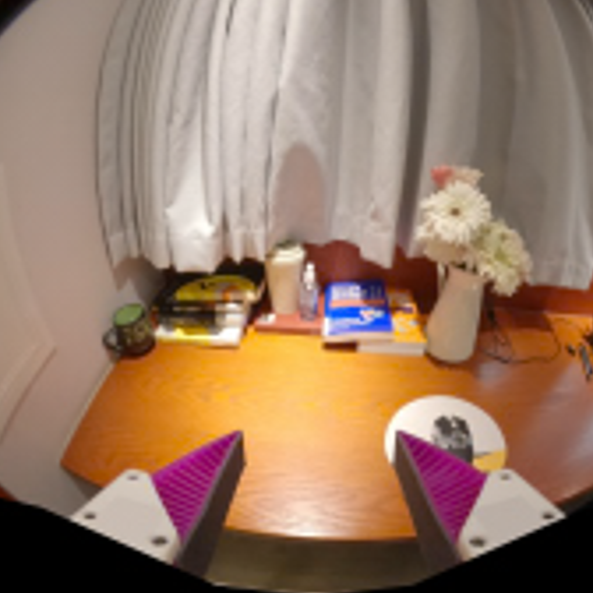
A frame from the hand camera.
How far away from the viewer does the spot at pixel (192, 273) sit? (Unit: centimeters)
Around 80.0 cm.

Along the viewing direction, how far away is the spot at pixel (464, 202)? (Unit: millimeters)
It's roughly 433 mm from the lens.

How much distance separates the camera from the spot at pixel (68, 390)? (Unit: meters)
It's about 0.466 m away.

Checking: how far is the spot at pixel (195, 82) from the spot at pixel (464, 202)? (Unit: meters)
It comes to 0.513 m.

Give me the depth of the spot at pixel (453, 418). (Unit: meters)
It's roughly 0.452 m from the lens.

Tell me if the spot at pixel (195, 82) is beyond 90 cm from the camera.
No.

